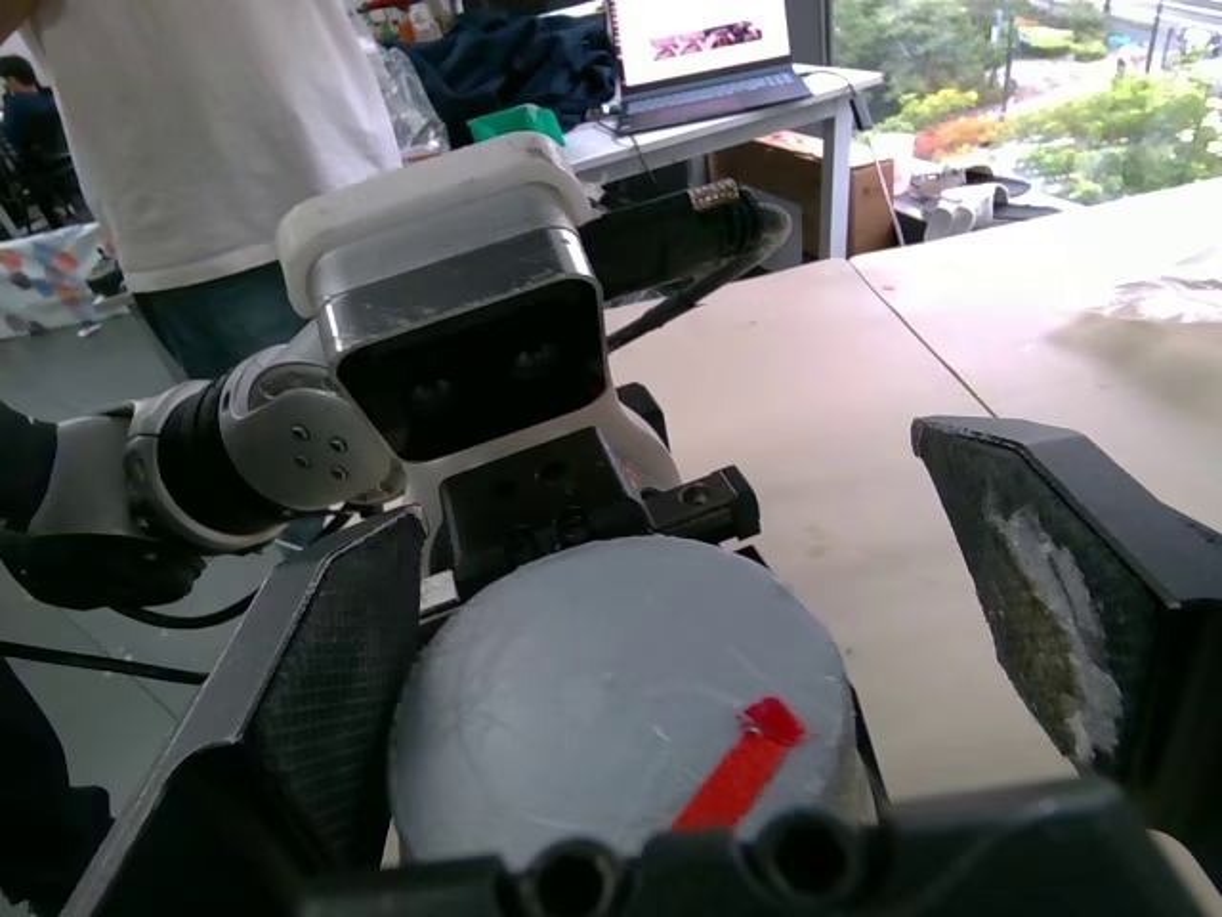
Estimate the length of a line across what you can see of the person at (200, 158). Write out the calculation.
True size ≈ 38.2 cm
Edge pixels: (88, 204), (379, 87)
Size in pixels = √((379 - 88)² + (204 - 87)²) = 314 px
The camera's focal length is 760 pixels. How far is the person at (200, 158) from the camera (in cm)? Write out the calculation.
Depth = focal length · true size / size in pixels = 760 · 38.2 / 314 = 92.5 cm
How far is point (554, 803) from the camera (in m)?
0.071
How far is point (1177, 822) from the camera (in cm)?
6.3
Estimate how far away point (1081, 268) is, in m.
0.562
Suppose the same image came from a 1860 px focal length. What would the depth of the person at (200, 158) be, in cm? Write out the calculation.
Depth = focal length · true size / size in pixels = 1860 · 38.2 / 314 = 226.3 cm
